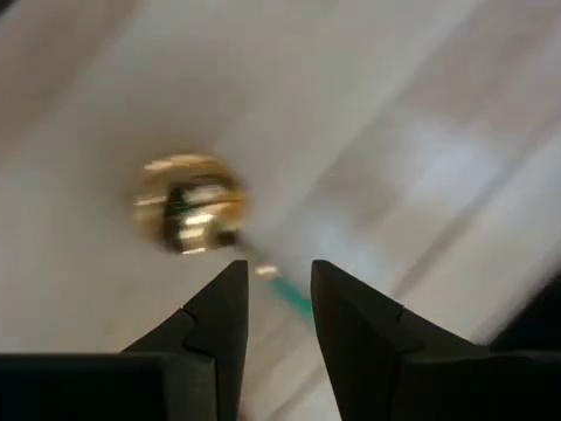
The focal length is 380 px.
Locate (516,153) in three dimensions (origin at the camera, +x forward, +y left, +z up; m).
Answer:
(0.213, -0.125, 0.030)

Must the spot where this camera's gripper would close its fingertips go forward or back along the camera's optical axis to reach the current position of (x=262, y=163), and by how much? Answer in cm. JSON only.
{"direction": "forward", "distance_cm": 2.9}

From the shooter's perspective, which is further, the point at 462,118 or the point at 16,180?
the point at 462,118

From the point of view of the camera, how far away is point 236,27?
0.375ft

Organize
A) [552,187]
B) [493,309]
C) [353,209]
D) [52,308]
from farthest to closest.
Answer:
1. [493,309]
2. [552,187]
3. [353,209]
4. [52,308]

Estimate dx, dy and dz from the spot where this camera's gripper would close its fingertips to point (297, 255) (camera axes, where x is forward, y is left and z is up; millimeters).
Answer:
(57, -7, 0)

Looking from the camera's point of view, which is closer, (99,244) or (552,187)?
(99,244)

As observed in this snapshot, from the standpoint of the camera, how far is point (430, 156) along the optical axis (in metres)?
0.18

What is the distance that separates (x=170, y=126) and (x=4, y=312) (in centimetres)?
8.1

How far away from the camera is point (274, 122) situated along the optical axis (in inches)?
5.30

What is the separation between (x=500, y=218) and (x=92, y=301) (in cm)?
22.4

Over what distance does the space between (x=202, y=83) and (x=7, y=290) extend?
9.0cm

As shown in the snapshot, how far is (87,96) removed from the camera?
0.10m

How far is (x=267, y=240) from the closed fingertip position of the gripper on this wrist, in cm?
4.6

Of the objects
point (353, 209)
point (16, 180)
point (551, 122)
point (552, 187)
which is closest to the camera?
point (16, 180)

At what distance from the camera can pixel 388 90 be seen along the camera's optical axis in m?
0.15

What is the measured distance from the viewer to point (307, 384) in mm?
213

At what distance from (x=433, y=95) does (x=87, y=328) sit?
166 mm

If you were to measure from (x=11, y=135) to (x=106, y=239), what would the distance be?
0.138 feet

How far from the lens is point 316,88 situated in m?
0.14

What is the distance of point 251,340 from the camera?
17.6cm

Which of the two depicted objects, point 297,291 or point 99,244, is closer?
point 99,244

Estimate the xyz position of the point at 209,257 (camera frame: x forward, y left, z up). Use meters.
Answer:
(0.145, 0.028, -0.018)

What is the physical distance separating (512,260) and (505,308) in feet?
0.16

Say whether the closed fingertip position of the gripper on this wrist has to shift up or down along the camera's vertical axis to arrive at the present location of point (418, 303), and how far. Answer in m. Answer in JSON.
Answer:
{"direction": "down", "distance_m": 0.035}

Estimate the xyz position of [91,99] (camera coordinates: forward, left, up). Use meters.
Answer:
(0.104, 0.054, 0.032)

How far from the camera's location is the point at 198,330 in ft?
0.21
